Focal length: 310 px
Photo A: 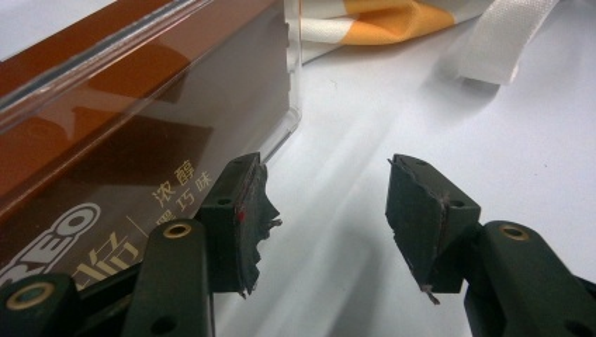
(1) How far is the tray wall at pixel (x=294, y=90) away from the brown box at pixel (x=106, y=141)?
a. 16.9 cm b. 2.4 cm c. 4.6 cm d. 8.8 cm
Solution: d. 8.8 cm
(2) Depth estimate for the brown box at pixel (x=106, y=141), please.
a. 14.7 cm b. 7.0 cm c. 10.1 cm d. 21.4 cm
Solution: b. 7.0 cm
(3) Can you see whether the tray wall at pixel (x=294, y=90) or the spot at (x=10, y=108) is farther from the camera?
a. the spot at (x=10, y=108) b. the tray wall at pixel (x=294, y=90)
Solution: b. the tray wall at pixel (x=294, y=90)
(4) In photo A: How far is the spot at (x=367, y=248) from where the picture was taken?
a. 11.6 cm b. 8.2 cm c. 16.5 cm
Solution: a. 11.6 cm
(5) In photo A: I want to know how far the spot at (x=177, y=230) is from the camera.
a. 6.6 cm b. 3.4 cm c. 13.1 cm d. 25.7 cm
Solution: a. 6.6 cm
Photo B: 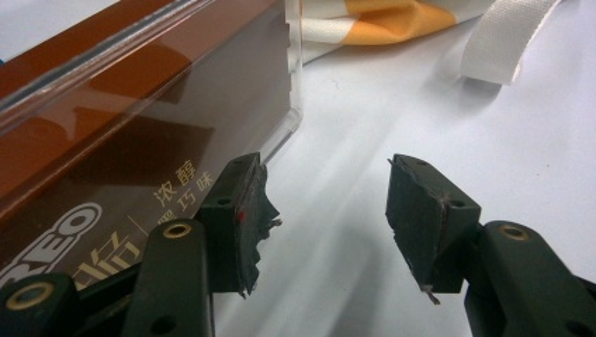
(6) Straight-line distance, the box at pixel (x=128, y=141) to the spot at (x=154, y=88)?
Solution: 1.5 cm
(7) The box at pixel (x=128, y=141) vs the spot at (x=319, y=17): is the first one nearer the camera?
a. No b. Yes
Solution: b. Yes
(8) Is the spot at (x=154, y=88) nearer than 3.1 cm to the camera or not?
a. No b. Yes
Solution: a. No
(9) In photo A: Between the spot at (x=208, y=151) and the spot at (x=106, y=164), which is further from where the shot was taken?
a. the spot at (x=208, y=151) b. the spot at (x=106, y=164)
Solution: a. the spot at (x=208, y=151)
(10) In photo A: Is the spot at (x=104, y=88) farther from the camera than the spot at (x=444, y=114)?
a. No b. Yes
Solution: a. No
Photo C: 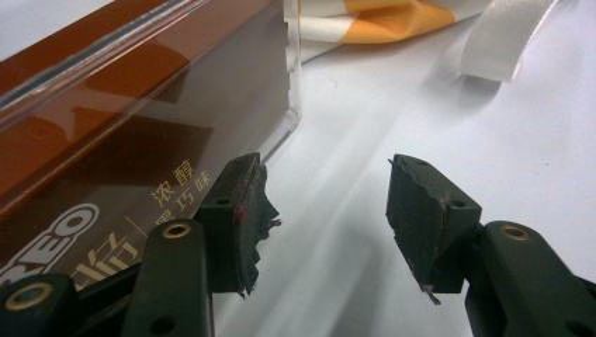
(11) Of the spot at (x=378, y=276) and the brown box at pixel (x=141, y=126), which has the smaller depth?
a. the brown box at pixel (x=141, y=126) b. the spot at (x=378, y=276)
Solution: a. the brown box at pixel (x=141, y=126)
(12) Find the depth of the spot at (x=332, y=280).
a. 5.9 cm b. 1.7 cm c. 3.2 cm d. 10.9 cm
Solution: d. 10.9 cm
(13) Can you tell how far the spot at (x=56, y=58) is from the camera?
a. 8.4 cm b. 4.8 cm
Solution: a. 8.4 cm
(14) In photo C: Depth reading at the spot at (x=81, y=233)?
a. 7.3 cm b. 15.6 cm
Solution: a. 7.3 cm
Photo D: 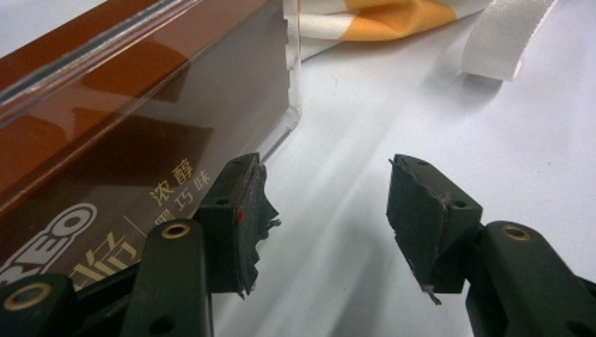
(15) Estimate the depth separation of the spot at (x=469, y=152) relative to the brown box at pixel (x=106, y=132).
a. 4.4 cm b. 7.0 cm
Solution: b. 7.0 cm
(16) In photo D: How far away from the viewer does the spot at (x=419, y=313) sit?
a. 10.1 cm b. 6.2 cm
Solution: a. 10.1 cm
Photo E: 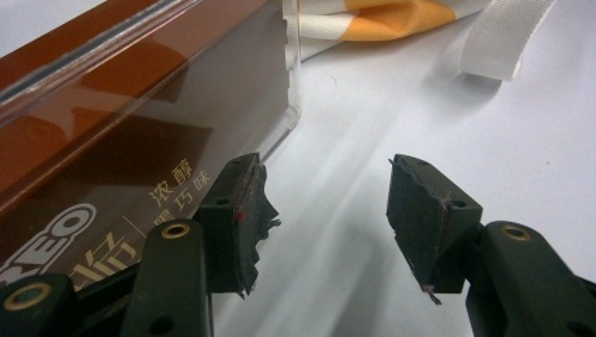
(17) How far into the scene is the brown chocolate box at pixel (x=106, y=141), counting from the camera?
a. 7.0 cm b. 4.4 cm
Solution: a. 7.0 cm
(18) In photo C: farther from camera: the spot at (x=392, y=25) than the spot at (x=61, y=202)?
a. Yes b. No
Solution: a. Yes
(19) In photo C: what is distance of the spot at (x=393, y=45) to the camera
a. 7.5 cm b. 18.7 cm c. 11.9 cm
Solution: b. 18.7 cm
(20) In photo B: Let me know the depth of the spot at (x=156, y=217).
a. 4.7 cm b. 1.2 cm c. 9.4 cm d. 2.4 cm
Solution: c. 9.4 cm
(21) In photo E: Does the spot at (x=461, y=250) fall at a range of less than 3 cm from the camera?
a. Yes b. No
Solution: b. No
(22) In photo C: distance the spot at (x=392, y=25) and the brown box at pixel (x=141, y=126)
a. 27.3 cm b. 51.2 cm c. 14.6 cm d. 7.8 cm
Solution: c. 14.6 cm
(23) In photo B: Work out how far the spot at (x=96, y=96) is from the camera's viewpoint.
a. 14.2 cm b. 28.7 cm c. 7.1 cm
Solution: c. 7.1 cm
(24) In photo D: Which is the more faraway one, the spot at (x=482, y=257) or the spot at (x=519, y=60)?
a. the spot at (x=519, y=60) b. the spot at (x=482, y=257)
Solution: a. the spot at (x=519, y=60)
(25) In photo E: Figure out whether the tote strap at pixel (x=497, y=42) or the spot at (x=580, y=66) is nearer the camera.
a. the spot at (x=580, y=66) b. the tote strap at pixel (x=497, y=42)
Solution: b. the tote strap at pixel (x=497, y=42)
